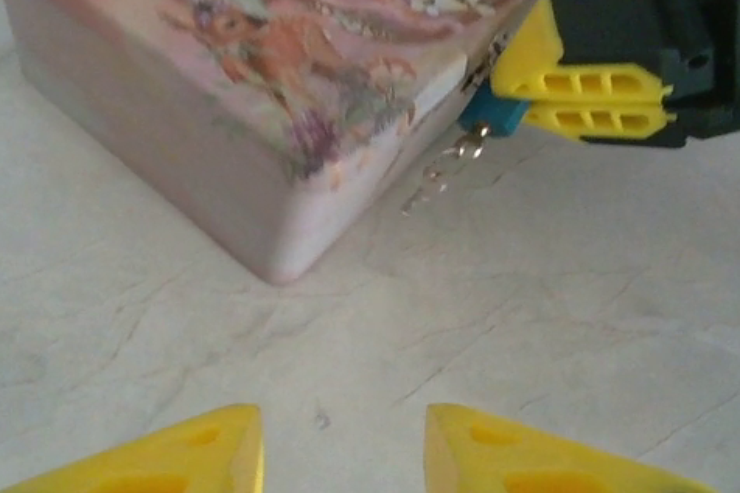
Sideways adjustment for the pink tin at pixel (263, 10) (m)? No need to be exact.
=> 0.03 m left
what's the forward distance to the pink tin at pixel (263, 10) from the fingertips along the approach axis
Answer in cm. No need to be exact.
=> About 17 cm
